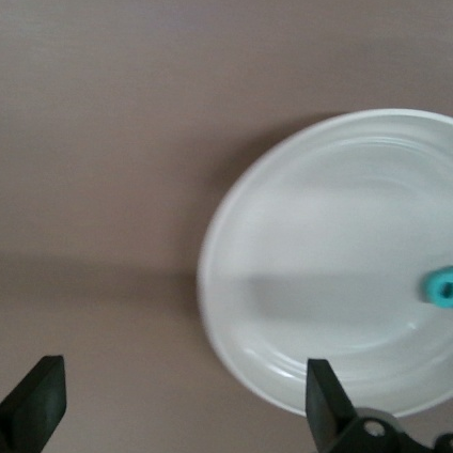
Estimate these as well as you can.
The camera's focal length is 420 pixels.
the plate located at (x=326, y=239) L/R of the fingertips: Right
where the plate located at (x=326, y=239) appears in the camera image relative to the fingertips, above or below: Above
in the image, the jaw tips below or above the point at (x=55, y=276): Below
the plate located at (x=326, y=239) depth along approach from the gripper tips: 4 in
